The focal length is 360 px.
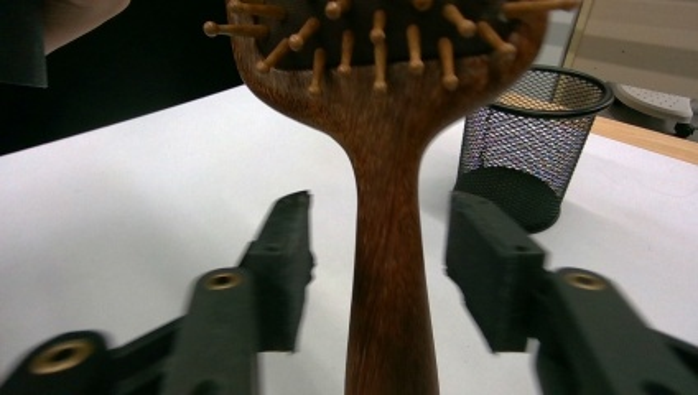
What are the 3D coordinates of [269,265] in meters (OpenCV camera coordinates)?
(-0.016, 0.014, 0.072)

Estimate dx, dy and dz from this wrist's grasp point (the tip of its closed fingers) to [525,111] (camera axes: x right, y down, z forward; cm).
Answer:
(9.8, -5.8, 10.1)

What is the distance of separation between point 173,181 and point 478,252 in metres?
0.333

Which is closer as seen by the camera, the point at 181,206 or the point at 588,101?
the point at 588,101

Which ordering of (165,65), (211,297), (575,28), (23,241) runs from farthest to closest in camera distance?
(575,28)
(165,65)
(23,241)
(211,297)

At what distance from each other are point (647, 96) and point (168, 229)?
77.27 inches

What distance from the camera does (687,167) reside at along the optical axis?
32.3cm

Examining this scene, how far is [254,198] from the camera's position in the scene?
319 millimetres

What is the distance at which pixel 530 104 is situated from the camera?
27.0cm

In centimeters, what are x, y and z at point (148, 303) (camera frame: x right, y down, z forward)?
(-13.2, 7.1, 23.5)

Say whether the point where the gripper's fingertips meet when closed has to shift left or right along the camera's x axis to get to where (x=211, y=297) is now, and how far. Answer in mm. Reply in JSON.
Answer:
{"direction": "left", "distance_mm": 33}

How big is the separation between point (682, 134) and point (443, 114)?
196.0 cm

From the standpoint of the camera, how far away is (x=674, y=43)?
105.4 cm

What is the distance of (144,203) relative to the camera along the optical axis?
0.321 metres

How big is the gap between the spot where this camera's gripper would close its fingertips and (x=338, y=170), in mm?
239

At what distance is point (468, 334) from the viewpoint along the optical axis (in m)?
0.208

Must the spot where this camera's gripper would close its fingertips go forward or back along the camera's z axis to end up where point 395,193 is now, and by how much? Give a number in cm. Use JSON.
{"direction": "back", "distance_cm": 3.1}

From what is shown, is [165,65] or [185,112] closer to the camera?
[185,112]

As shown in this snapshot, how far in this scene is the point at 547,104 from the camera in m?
0.263

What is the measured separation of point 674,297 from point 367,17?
0.865 ft

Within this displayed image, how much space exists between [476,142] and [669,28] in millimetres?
1255

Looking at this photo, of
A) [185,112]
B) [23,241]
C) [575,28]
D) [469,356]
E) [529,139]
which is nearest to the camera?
[469,356]

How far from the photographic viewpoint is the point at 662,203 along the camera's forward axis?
0.286m

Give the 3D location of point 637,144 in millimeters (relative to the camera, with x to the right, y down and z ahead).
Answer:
(318, -58, 389)

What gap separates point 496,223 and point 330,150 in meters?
0.304

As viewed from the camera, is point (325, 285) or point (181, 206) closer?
point (325, 285)

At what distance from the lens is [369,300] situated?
82 mm
